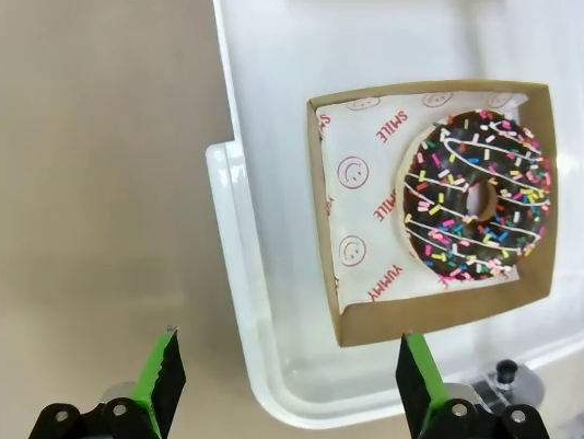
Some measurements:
Pixel (424,169) vs pixel (112,200): is the first one farther from the camera? Answer yes or no.
no
Pixel (350,111) vs pixel (161,388): is the first one farther from the camera? Answer yes or no.
yes
Pixel (283,131) vs pixel (428,389): is the first one farther from the camera? Answer yes or no.
yes
